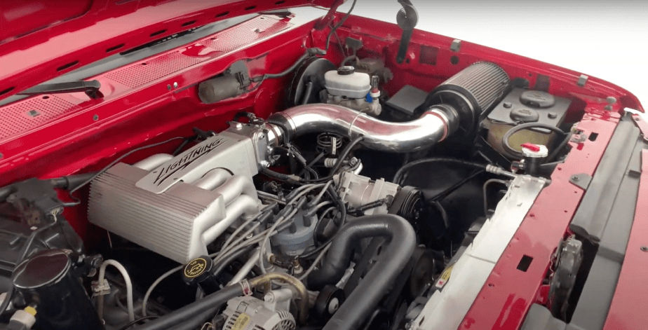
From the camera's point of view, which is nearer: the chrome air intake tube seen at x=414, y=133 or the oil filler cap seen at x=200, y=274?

oil filler cap

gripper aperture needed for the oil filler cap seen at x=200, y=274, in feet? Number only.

0.2

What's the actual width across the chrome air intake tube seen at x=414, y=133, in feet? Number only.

0.4

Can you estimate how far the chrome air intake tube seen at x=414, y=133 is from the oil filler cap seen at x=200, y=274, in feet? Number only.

2.6

